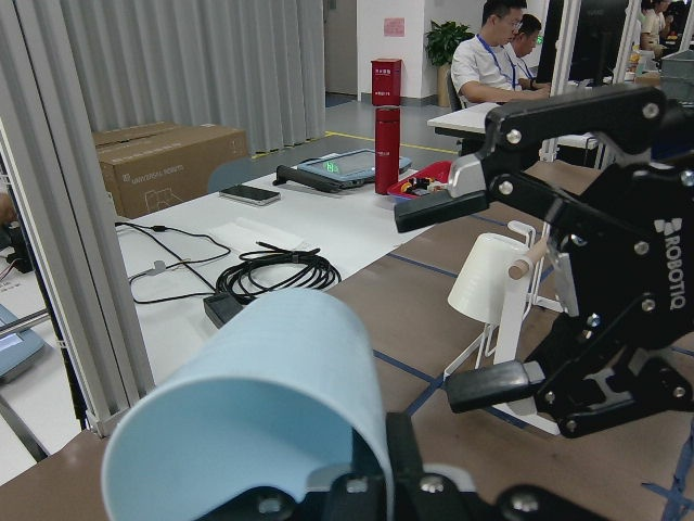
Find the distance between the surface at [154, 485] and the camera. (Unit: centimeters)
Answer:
13.7 centimeters
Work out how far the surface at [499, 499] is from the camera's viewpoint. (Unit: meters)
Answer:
0.108 meters
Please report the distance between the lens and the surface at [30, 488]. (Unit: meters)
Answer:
0.449 meters
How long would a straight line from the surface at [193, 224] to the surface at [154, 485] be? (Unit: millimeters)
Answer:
1107 millimeters
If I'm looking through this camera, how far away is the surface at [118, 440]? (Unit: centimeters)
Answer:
12.7 centimeters
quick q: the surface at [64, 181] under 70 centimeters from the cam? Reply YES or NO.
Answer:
YES
